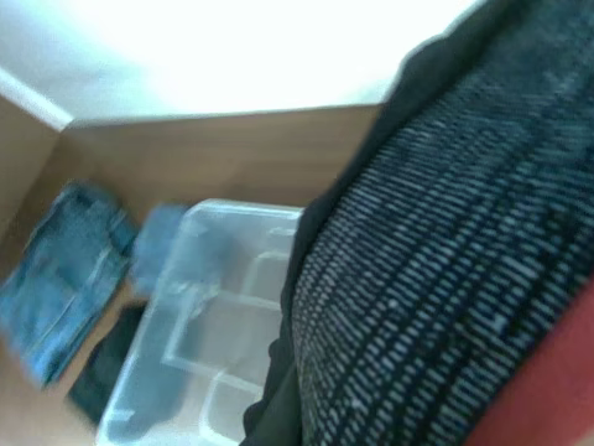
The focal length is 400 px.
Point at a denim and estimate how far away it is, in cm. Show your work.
Position in the image: (48, 301)
Edges: (15, 353), (114, 200)
Apparent span = sqrt((114 - 15)**2 + (353 - 200)**2) = 182 px
True span ~ 29.8 cm
Depth = focal length * true span / apparent span = 400 * 29.8 / 182 = 65.5 cm
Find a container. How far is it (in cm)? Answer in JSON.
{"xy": [194, 369], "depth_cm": 49.9}
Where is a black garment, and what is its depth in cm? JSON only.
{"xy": [93, 388], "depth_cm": 54.7}
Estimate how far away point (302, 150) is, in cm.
64.5
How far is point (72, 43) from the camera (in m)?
0.692
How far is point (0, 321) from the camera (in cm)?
71.1
